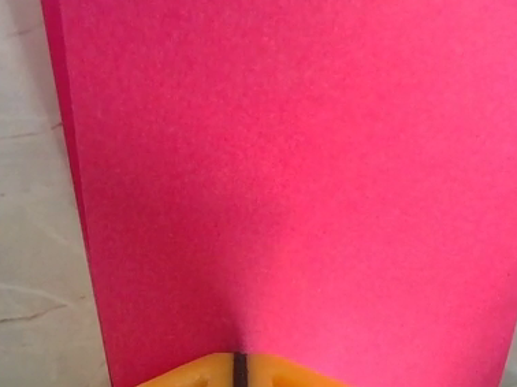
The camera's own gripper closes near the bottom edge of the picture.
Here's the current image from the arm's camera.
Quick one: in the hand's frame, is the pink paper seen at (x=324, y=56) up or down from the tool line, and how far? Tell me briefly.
Estimate: 52 mm up.
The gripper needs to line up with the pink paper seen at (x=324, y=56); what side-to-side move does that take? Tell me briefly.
13 mm to the right or so.
